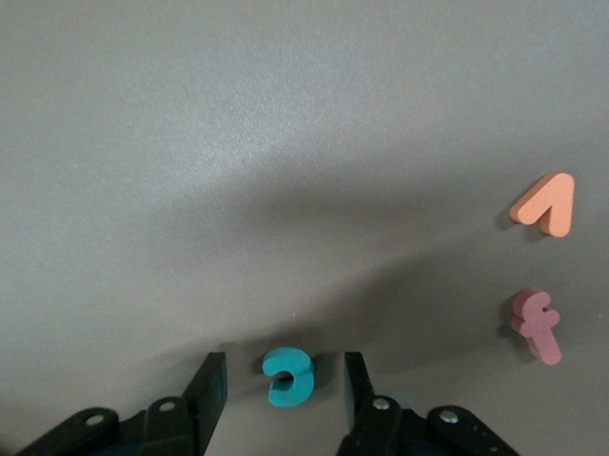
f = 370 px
For this image, determine the depth of the spot at (x=470, y=95). About 0.146 m from the camera.
Based on this photo, what's the distance between the spot at (x=344, y=32) and the spot at (x=470, y=95)? I get 0.055 m.
Please tell me the depth of the spot at (x=65, y=149) as seen from the camera. 0.149 m.
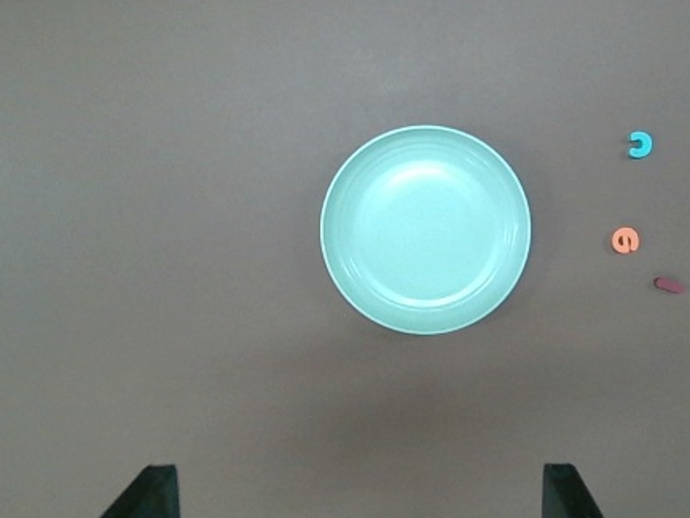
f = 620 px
For this image, determine the depth of the spot at (x=614, y=56). About 0.560 m from the camera.
Based on this photo, what's the distance between the spot at (x=74, y=459) and the spot at (x=179, y=39)? I get 0.438 m.
Please tell me the depth of the spot at (x=478, y=123) as seen from the camera. 0.581 m.
